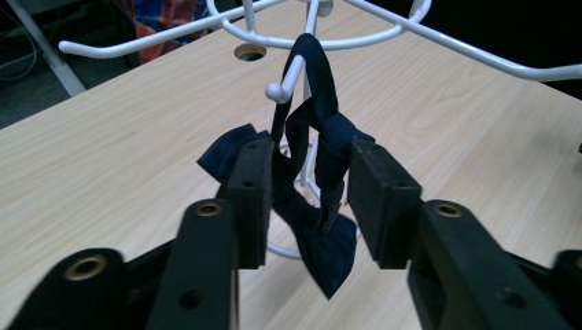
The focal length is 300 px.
**The spot at pixel (326,270) — depth? (in mm) Reply in plain English.**
183 millimetres.

**Please tell me the depth of the spot at pixel (21,162) as seen from the camera. (in mm) Reply in plain English.**
324 millimetres.

**Is the spot at pixel (94,132) in front of the spot at pixel (247,74), as seen from the camera? True or false?**
True

**Find the depth of the spot at pixel (107,206). (in mm) Reply in plain English.**
Its depth is about 293 millimetres.

**So which is further, the spot at pixel (339,83) or the spot at pixel (423,41)? Reply in plain English.**
Farther: the spot at pixel (423,41)

**In the actual world, the spot at pixel (423,41) is how far from the spot at pixel (247,74)? (in mm) Reply in plain English.**
Roughly 288 millimetres in a straight line.

**Using depth, how far is the spot at pixel (339,83) from the spot at pixel (326,270)? (in mm) Reply in plain English.**
Best guess: 293 millimetres.

